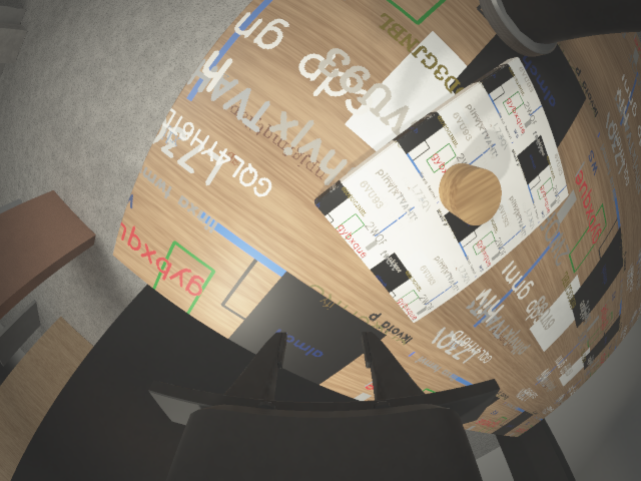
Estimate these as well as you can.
### Please report the distance between the lens and the cylinder at 470,192.
Approx. 14.7 centimetres

### Please report the distance between the lens and the book at 412,209.
Approx. 18.1 centimetres

### Please report the distance between the lens and the surface at 223,340.
Approx. 51.8 centimetres

### Please report the distance between the lens and the surface at 323,392.
Approx. 58.4 centimetres

### Please report the distance between the lens and the surface at 424,150.
Approx. 16.3 centimetres

